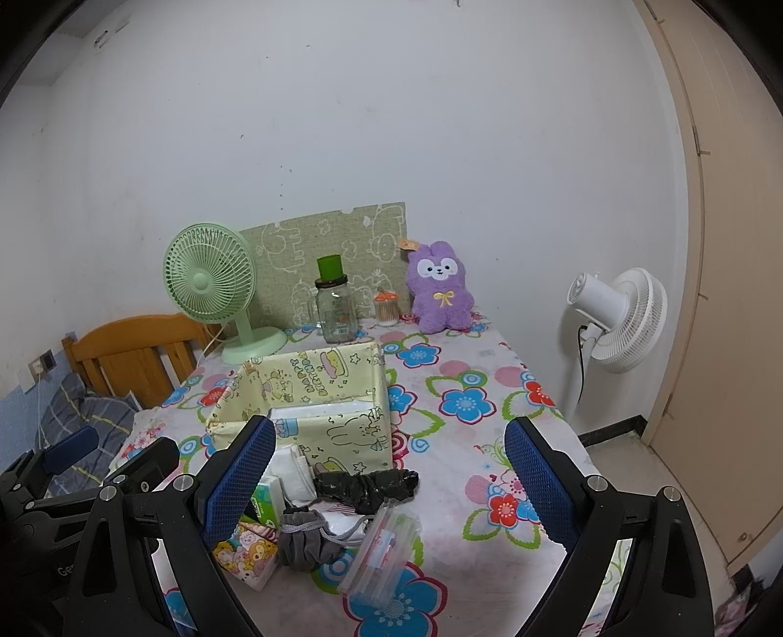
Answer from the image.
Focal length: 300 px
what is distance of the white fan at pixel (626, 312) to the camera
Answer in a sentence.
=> In camera coordinates, the white fan at pixel (626, 312) has a depth of 56.9 cm.
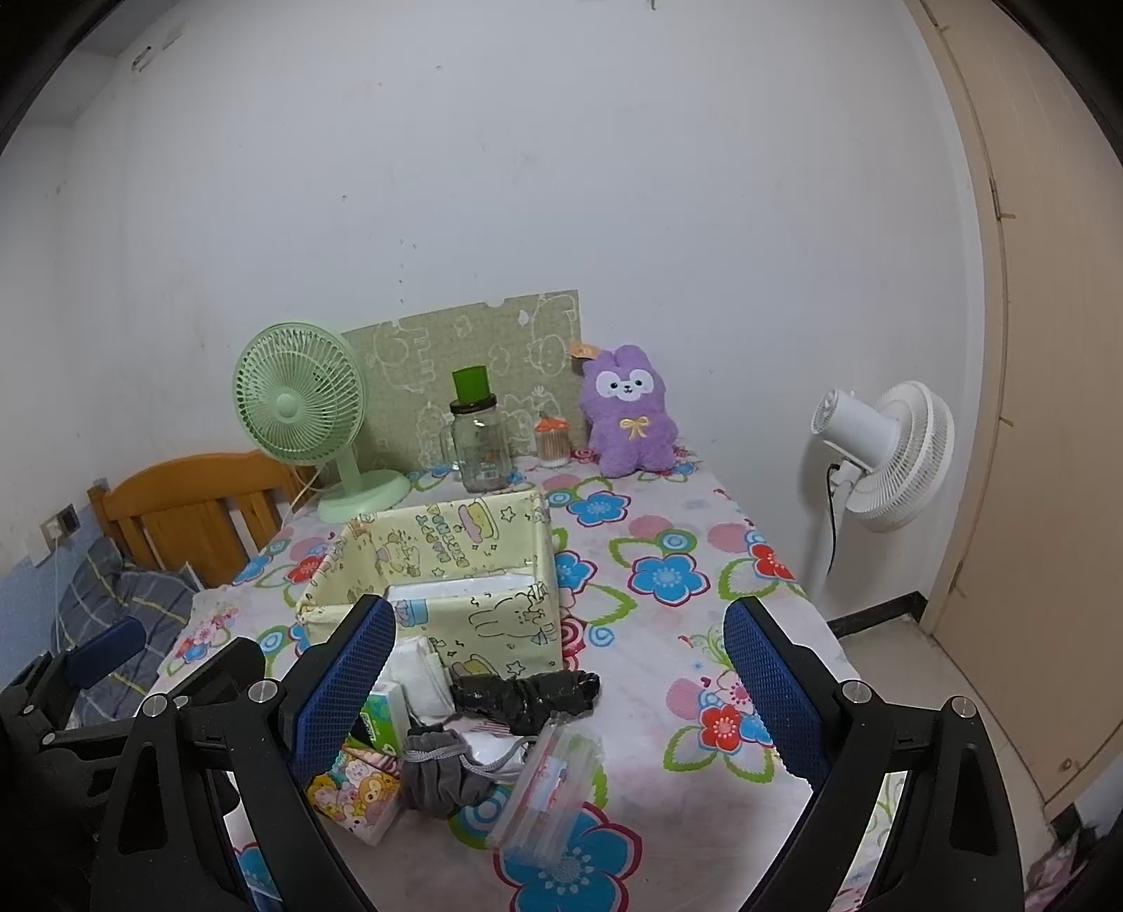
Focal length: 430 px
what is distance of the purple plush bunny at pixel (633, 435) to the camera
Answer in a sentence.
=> In camera coordinates, the purple plush bunny at pixel (633, 435) has a depth of 62.7 cm.
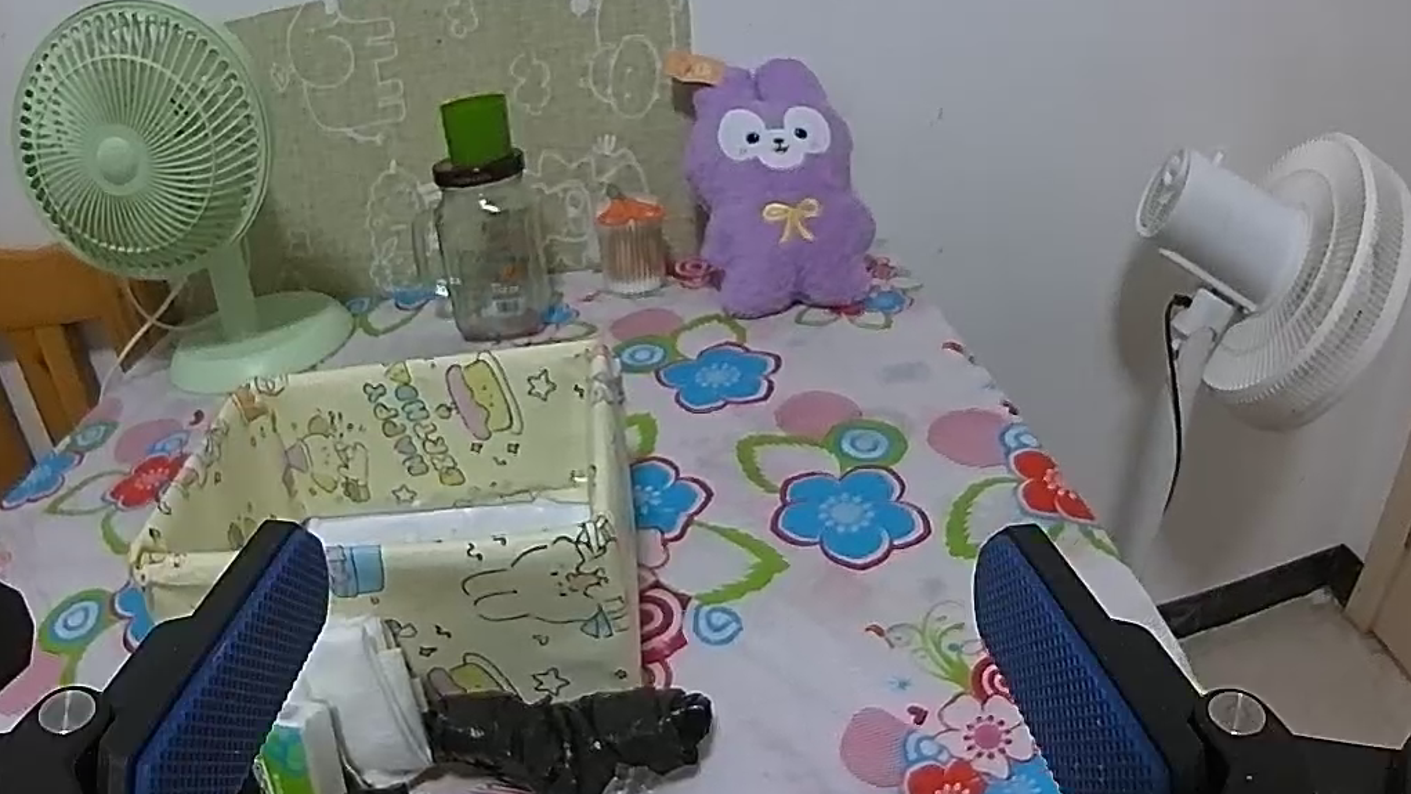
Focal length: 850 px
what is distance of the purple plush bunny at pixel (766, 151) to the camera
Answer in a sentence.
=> In camera coordinates, the purple plush bunny at pixel (766, 151) has a depth of 65.8 cm.
